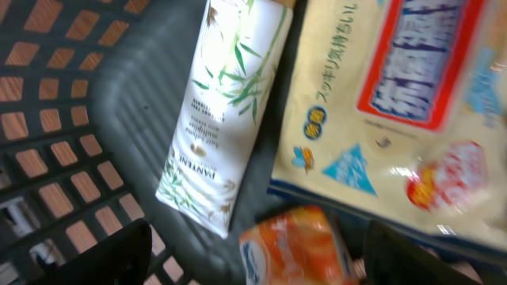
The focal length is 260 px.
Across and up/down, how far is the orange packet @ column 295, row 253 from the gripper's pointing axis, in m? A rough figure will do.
0.03 m right, 0.07 m down.
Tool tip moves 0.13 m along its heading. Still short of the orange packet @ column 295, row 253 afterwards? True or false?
False.
